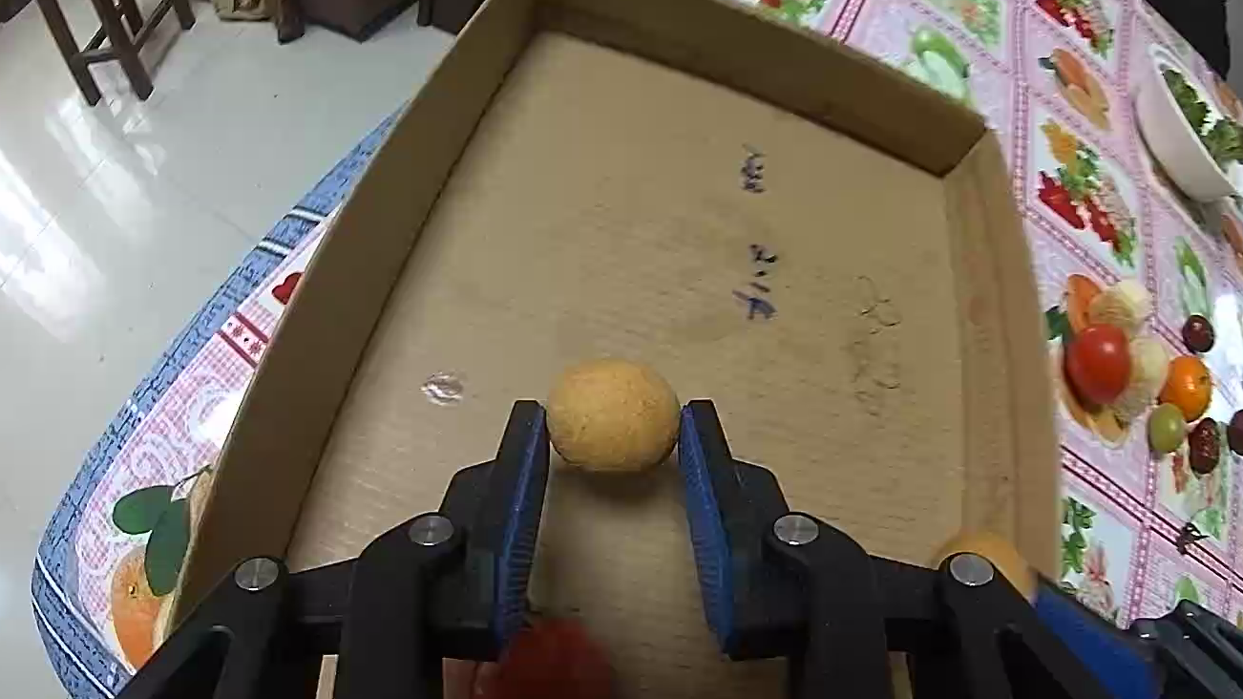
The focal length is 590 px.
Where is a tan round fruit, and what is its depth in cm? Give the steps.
Position in the image: (613, 416)
Edges: (547, 416), (679, 416)
Size in pixels = 679 − 547 = 132 px
Real size ≈ 2.7 cm
Depth = focal length × real size / size in pixels = 590 × 2.7 / 132 = 12.1 cm
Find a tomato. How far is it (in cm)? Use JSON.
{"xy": [1100, 362], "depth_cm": 18.0}
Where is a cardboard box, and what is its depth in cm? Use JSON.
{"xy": [689, 233], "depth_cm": 19.0}
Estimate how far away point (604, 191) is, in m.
0.192
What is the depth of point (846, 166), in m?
0.224
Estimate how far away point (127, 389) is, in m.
0.813
